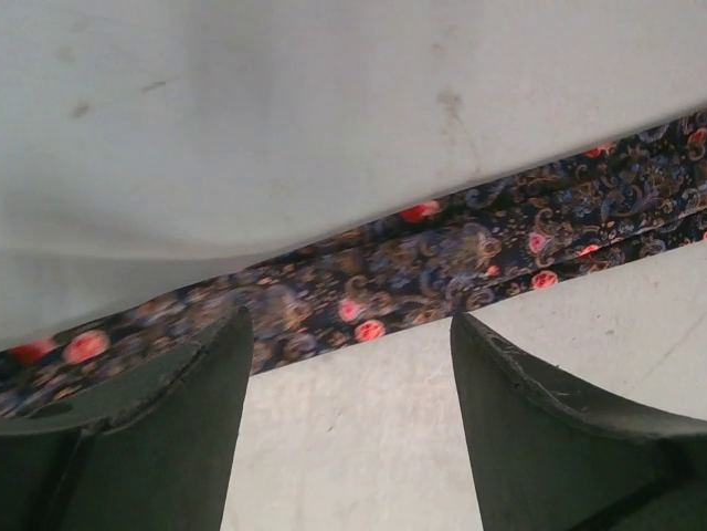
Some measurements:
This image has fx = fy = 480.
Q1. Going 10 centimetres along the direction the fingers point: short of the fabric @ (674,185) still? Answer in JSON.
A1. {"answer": false}

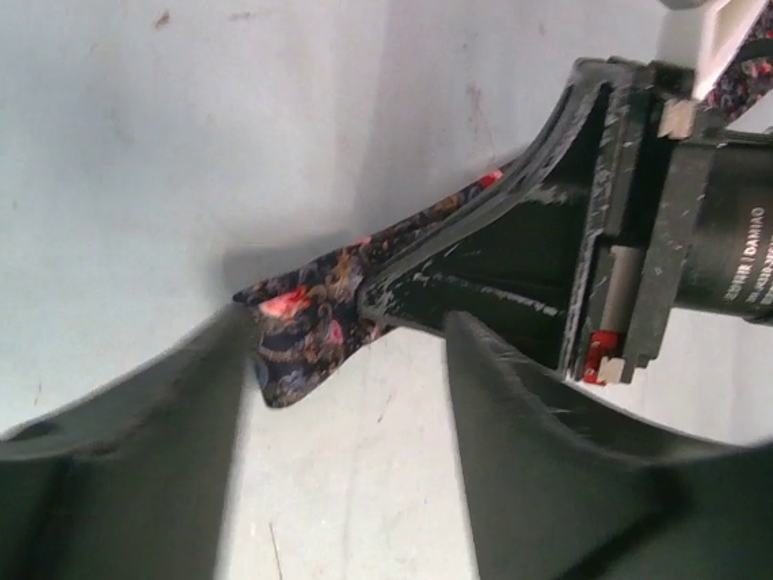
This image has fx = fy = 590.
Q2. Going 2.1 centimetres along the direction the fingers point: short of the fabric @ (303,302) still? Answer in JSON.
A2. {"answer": true}

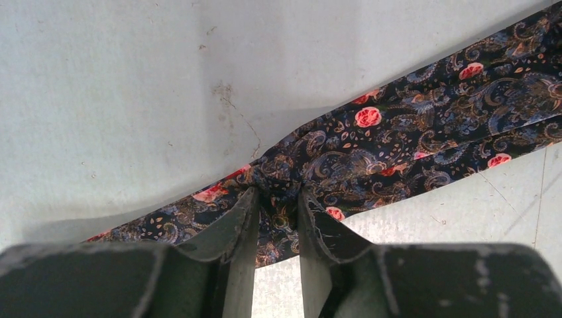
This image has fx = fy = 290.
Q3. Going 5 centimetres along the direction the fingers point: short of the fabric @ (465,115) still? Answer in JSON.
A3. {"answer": false}

